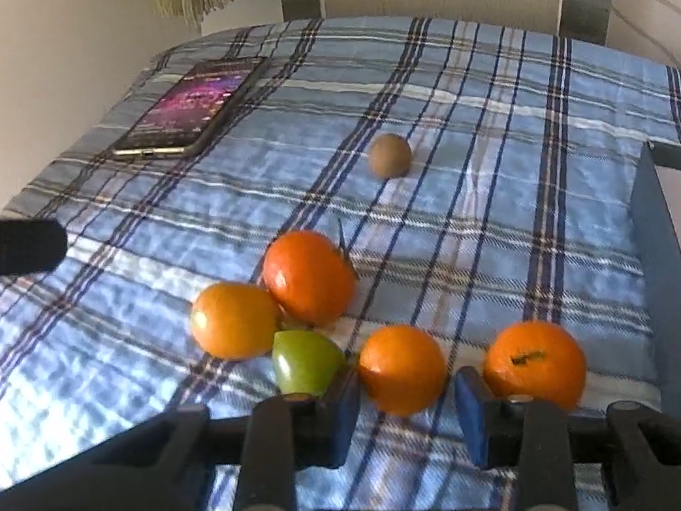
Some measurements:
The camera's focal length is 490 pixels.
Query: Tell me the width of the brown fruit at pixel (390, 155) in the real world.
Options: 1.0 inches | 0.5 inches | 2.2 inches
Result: 1.0 inches
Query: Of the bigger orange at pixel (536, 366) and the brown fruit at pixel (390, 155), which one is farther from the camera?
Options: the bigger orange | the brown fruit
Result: the brown fruit
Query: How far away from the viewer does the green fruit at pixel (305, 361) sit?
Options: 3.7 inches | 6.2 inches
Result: 6.2 inches
